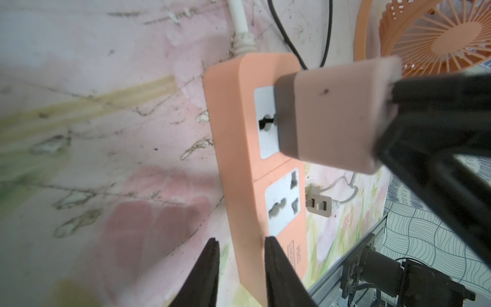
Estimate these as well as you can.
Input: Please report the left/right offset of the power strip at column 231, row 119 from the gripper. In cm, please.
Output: Left: 0.5 centimeters.
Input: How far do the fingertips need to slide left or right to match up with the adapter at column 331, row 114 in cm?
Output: Right: 3.5 centimeters.
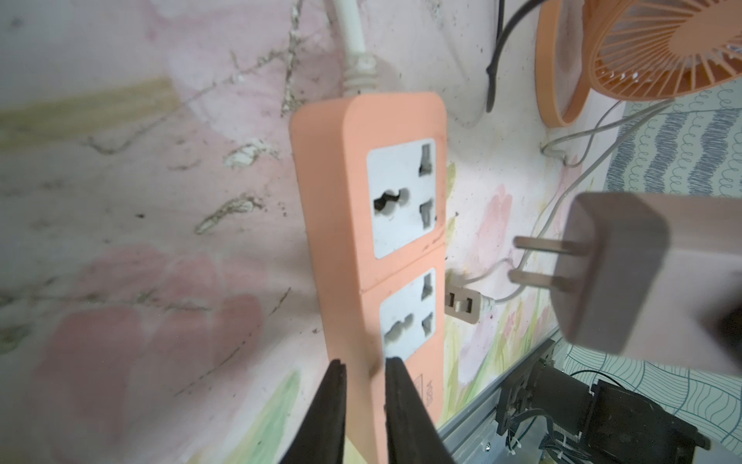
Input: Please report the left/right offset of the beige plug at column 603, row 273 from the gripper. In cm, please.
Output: Right: 6.1 centimeters.
